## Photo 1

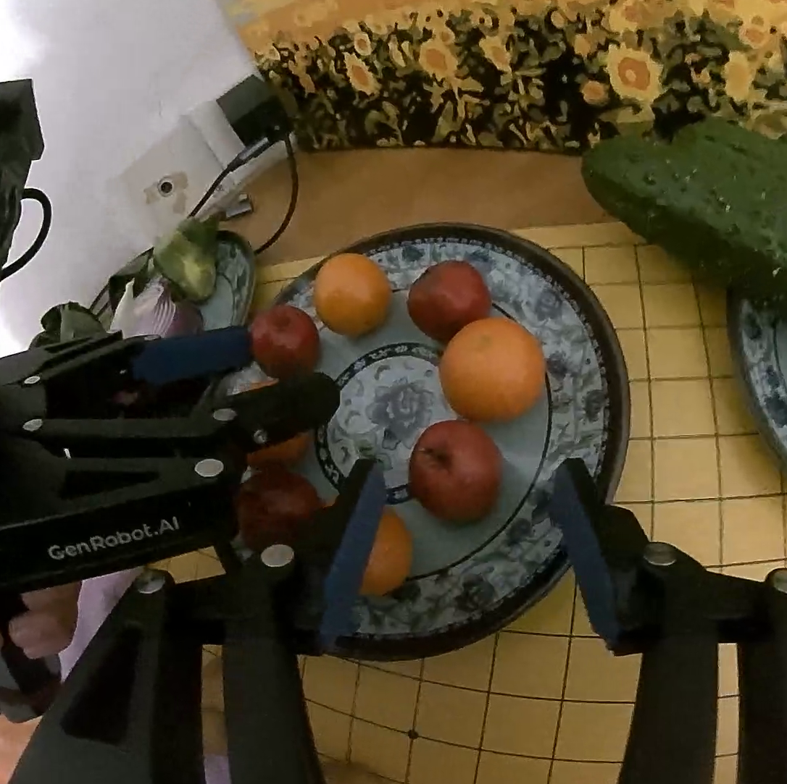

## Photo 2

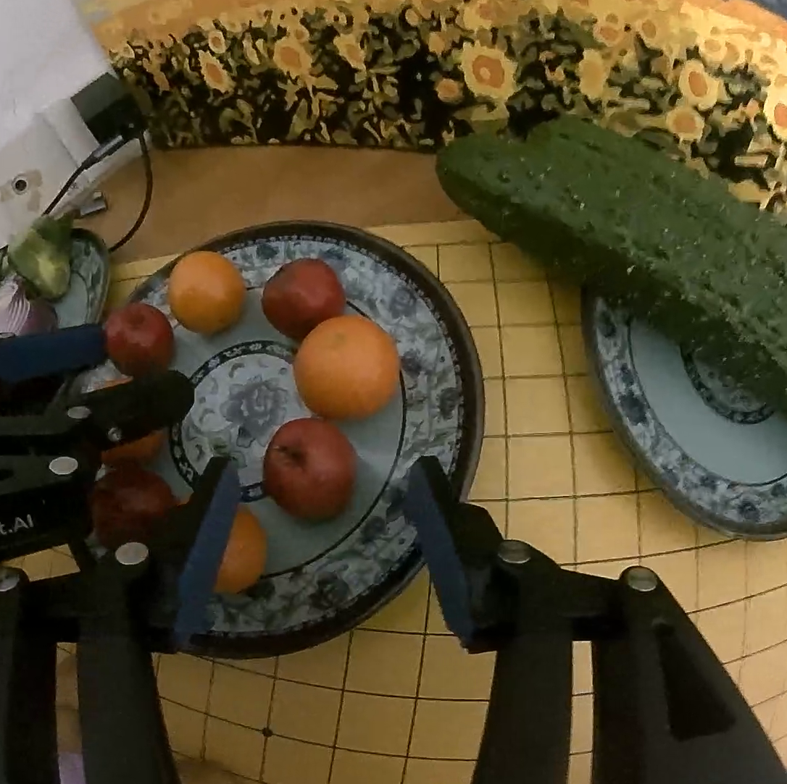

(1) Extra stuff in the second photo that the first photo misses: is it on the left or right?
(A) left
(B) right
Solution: B
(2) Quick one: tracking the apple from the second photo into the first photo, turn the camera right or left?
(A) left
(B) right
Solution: B
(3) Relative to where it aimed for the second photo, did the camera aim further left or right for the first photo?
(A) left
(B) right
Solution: A
